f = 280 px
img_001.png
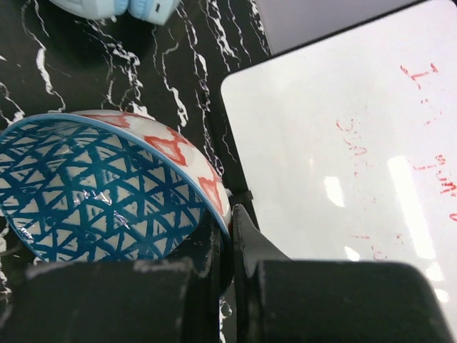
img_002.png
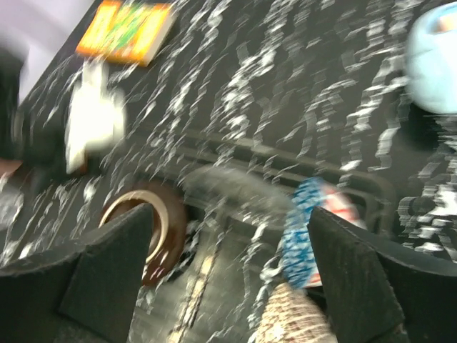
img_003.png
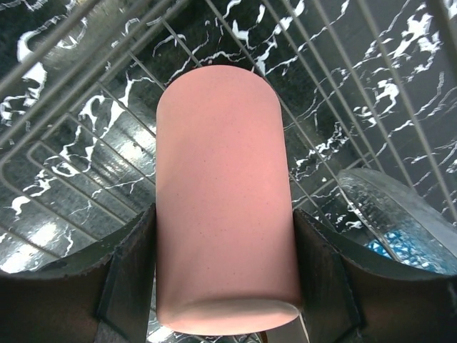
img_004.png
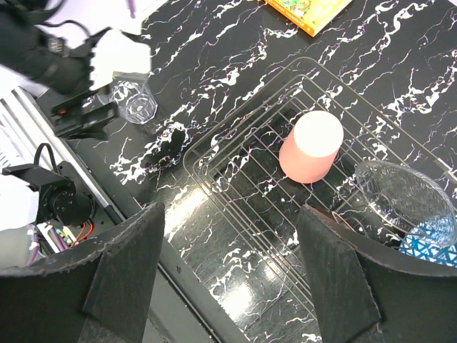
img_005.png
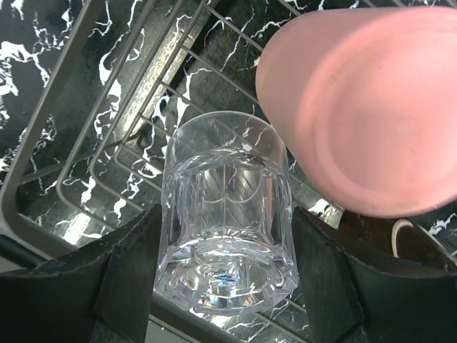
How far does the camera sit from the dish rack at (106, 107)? 9.4 inches
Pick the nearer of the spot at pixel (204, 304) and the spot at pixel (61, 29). the spot at pixel (204, 304)
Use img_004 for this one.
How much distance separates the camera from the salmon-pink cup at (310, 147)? 13.6 inches
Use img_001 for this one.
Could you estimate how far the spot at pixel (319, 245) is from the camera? 14.2 inches
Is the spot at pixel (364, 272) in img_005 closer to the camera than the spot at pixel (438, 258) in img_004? yes
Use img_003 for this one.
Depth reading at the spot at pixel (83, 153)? 9.1 inches
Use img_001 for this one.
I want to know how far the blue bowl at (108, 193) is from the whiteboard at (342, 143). 11.2 inches
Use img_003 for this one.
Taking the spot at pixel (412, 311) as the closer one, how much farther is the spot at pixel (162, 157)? 3.6 inches
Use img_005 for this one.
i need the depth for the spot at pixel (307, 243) 4.5 inches
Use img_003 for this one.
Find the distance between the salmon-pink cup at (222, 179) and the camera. 4.8 inches
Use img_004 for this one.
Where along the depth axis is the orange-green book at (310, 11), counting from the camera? 21.1 inches
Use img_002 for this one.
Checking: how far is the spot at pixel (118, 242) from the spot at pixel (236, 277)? 12.0 inches
